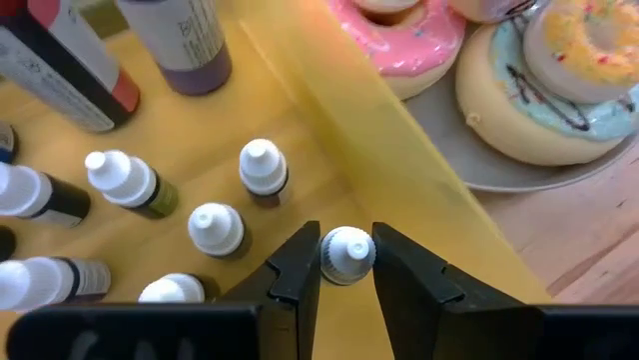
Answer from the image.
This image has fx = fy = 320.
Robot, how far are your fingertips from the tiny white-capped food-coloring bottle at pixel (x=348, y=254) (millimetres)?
20 mm
